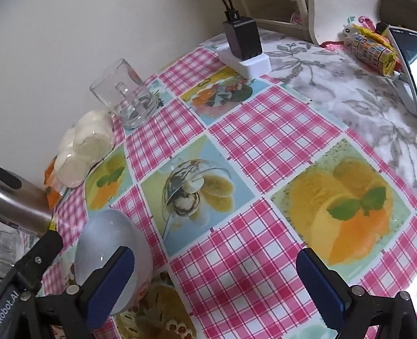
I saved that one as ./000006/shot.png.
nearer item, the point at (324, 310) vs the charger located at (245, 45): The point at (324, 310).
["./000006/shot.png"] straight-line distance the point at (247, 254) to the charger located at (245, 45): 0.279 meters.
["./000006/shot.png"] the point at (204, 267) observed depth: 0.175 meters.
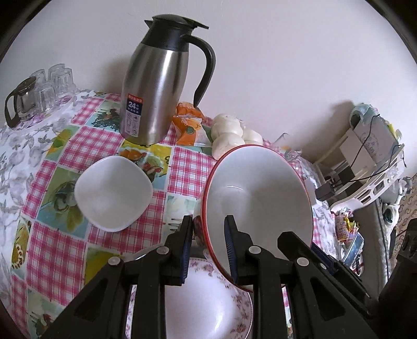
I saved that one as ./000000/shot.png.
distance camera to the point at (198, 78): 0.397 meters.
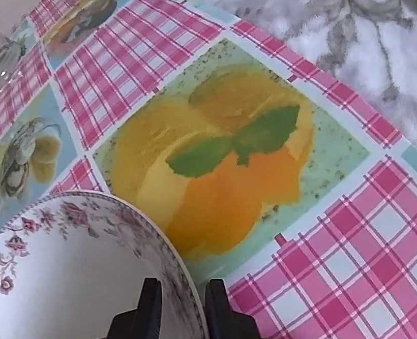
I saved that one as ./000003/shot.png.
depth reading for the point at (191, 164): 0.157 meters.
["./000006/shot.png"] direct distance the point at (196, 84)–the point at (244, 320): 0.362 meters.
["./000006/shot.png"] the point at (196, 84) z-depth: 0.340 meters.
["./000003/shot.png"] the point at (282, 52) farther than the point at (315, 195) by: 0.037 meters.
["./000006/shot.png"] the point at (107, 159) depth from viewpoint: 0.332 meters.
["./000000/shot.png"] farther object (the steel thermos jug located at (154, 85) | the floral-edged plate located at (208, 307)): The steel thermos jug.
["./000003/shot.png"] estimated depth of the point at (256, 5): 0.188 meters.
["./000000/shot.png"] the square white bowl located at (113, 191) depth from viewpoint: 0.249 meters.
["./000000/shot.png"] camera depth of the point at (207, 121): 0.469 meters.
